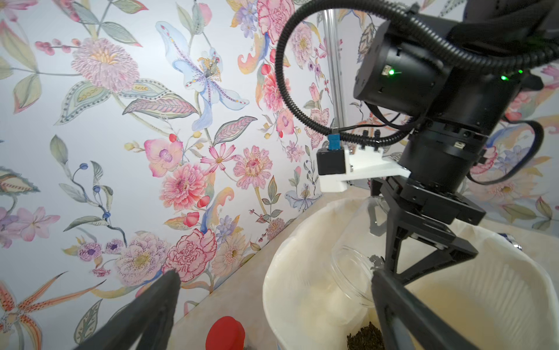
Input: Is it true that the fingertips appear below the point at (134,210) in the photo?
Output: yes
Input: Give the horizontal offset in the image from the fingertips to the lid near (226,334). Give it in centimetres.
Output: left 9 cm
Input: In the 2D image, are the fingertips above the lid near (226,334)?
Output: yes
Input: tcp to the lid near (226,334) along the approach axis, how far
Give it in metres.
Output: about 0.13 m
